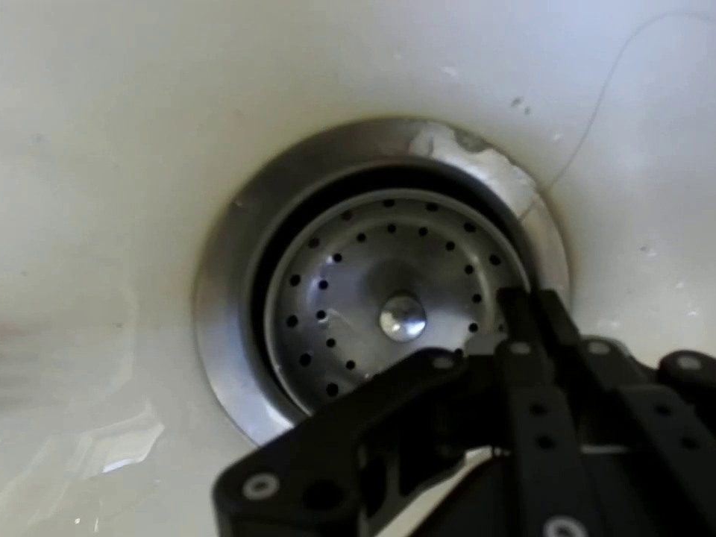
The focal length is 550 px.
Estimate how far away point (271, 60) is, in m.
0.133
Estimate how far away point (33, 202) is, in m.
0.128
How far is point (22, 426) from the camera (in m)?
0.141
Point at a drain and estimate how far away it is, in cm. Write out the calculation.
Location: (389, 274)
Edges: (264, 334), (501, 231)
Span in the image = √((501 - 264)² + (334 - 231)²) = 258 px
Physical span ≈ 7.5 cm
Distance = focal length · physical span / span in the image = 550 · 7.5 / 258 = 16.0 cm
